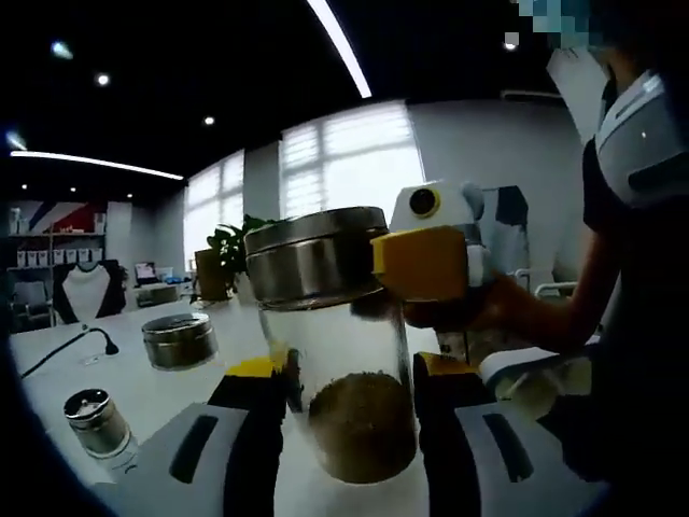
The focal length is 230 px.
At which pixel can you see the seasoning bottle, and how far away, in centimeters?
(350,355), 7.5 centimeters

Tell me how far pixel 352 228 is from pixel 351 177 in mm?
2533

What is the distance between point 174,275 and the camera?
3482 mm

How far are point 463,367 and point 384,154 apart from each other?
2.547 metres

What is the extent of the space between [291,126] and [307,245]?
319.3 centimetres

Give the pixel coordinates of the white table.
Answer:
[140, 393]

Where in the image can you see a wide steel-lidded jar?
[178,339]

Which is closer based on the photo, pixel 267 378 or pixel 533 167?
pixel 267 378

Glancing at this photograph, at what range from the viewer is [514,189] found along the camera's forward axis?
1623 mm

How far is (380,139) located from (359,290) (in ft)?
8.662

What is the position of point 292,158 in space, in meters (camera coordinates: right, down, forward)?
(-0.763, -1.254, 2.656)

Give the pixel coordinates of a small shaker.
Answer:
(99, 420)

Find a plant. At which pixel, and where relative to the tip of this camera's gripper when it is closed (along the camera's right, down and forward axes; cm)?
(231, 242), offset (-49.0, -10.6, 71.4)

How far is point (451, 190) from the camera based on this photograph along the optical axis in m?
0.160

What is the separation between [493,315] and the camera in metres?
0.165

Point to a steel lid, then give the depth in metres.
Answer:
[318, 256], 0.067 metres

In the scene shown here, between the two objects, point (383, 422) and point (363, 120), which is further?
point (363, 120)

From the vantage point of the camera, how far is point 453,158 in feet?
6.708

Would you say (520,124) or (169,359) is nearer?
(169,359)

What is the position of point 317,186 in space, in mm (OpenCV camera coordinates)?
(-407, -819, 2566)

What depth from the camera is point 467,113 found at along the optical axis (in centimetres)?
194.1

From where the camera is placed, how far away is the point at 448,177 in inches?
81.85

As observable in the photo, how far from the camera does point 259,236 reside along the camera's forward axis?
72mm
